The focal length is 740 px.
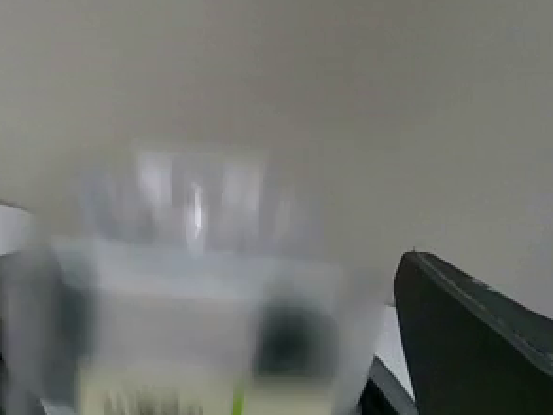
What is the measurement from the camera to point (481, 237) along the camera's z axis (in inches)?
19.17

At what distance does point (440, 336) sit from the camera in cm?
12.5

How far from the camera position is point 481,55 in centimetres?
37.6

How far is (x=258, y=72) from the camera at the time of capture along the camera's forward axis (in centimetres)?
41.4

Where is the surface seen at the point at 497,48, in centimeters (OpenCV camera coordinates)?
(10.7, -7.8, 37.1)

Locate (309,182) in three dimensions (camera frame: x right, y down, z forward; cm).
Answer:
(2.0, -1.6, 47.9)

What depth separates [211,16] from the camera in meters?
0.390

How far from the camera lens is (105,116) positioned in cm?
47.0

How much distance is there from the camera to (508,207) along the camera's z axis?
459 mm

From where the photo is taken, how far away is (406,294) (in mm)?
147

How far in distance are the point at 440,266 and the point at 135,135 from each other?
0.368 meters

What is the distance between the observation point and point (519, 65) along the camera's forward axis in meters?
0.376

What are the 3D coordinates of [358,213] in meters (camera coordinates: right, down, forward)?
(0.053, 0.004, 0.493)

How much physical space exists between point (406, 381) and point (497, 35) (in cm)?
26.8

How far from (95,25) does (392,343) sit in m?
0.314

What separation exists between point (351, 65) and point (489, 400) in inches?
12.22

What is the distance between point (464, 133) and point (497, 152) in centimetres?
2.3
